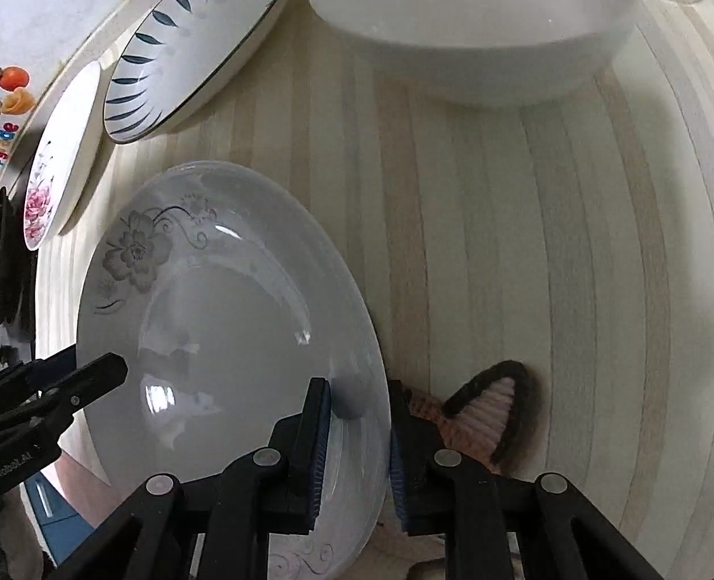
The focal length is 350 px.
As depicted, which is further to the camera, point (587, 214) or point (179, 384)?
point (179, 384)

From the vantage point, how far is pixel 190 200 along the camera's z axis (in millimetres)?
140

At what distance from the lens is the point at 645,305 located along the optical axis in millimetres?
96

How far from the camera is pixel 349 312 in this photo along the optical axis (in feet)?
0.351

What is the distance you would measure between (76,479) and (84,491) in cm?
2.1

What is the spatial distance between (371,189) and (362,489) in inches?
4.37

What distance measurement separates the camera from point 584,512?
2.02 inches

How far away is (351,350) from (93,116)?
1.049ft

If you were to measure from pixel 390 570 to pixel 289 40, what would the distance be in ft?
0.907

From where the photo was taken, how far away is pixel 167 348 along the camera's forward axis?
6.50 inches

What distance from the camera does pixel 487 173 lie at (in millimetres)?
121

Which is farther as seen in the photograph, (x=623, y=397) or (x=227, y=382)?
(x=227, y=382)

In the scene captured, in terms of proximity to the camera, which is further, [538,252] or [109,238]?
[109,238]

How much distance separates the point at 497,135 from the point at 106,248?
196mm

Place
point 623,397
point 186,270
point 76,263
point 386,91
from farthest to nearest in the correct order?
point 76,263, point 186,270, point 386,91, point 623,397

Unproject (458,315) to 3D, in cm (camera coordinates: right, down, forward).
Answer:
(3.6, 0.9, 12.3)

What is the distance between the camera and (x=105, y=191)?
225 mm

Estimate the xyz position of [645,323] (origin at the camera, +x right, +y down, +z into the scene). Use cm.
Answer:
(10.5, 1.1, 9.6)

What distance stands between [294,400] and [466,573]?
10.0 cm

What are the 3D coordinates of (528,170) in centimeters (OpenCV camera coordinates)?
(6.4, -4.5, 11.5)

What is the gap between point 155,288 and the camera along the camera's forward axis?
0.167 metres

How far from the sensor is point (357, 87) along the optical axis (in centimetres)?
14.3

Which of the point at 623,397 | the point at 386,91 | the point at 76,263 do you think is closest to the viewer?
the point at 623,397
